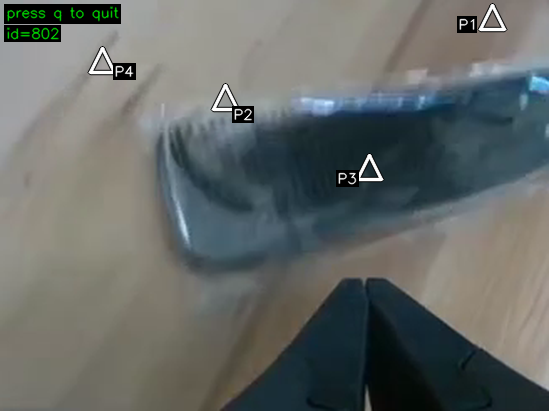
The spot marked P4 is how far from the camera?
Approximately 10.7 centimeters
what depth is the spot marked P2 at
Approximately 11.6 centimeters
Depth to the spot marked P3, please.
Approximately 12.5 centimeters
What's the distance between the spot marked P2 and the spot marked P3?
Approximately 3.7 centimeters
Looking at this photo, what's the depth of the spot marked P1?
Approximately 15.3 centimeters
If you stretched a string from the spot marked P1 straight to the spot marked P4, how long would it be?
Approximately 11.0 centimeters
